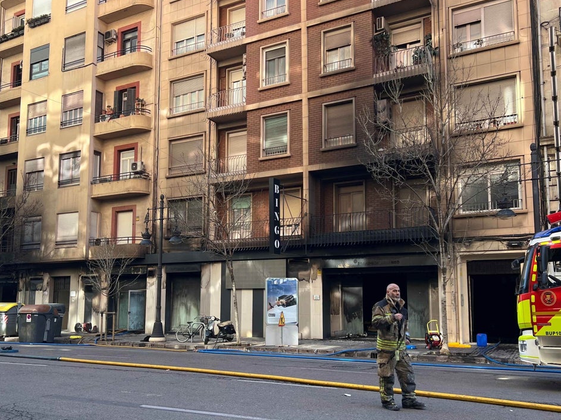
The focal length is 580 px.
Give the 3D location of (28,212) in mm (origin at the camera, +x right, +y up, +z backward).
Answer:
(-14110, -168, -31856)

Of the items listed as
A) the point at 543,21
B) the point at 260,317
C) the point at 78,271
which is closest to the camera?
the point at 543,21

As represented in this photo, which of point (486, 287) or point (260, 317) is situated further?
point (260, 317)

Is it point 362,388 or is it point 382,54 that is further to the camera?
point 382,54

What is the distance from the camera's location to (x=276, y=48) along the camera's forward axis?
26079 millimetres

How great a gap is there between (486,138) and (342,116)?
5.89 meters

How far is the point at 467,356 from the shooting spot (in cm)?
1647

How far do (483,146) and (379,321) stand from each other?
12556 mm

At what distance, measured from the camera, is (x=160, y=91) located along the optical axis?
2958cm

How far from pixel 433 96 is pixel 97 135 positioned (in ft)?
59.5

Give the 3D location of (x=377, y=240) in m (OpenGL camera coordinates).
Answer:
(3.67, -1.15, -21.89)

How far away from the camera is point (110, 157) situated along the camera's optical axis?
3072 cm

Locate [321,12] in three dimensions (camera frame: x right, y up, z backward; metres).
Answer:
(1.75, 8.49, -24.92)

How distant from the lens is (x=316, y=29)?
25.0 meters

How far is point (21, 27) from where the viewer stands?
35.6 metres

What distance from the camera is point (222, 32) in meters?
28.4

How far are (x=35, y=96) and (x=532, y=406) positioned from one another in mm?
32038

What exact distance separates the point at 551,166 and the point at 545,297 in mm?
10833

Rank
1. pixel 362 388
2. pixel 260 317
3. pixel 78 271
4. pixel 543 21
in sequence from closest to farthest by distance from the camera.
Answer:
pixel 362 388 → pixel 543 21 → pixel 260 317 → pixel 78 271

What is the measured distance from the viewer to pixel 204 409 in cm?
801

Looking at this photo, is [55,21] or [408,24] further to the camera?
[55,21]

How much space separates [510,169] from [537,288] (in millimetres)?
10771

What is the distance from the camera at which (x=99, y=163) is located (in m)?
30.9
